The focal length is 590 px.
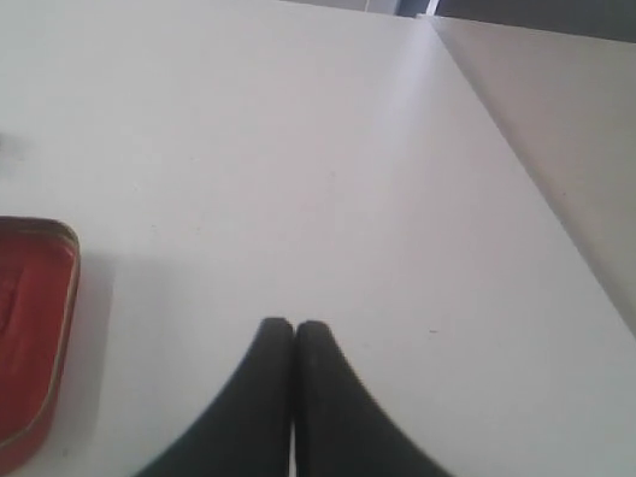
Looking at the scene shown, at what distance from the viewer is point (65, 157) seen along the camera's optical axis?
0.408 meters

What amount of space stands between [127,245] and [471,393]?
0.211 meters

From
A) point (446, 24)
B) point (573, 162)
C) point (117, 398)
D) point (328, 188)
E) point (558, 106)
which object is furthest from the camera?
point (446, 24)

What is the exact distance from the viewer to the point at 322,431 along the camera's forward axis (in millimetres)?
76

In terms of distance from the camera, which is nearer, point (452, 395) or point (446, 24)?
point (452, 395)

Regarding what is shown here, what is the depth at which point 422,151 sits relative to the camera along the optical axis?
0.491 m

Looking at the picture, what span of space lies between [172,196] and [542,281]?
0.811 ft

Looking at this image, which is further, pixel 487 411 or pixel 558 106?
pixel 558 106

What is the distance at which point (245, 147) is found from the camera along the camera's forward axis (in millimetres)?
452

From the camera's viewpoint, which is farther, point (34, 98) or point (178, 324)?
point (34, 98)

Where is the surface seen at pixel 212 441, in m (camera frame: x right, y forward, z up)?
(-0.013, 0.074, -0.025)

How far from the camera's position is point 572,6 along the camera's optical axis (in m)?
0.930

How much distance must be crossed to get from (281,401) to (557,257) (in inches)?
14.39

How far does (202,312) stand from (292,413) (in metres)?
0.231

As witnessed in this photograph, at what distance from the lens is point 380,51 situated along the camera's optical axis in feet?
2.086

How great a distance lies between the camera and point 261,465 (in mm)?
68

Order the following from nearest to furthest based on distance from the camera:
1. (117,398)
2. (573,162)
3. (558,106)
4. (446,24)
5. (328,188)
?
(117,398) < (328,188) < (573,162) < (558,106) < (446,24)

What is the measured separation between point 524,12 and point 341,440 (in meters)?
1.016

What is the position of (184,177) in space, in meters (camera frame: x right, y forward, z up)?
(-0.093, 0.412, 0.043)

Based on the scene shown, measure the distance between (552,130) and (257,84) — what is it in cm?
28.2

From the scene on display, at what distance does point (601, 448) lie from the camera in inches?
11.93

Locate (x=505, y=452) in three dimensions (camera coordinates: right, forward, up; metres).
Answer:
(0.088, 0.292, -0.100)

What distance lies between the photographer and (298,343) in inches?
3.92
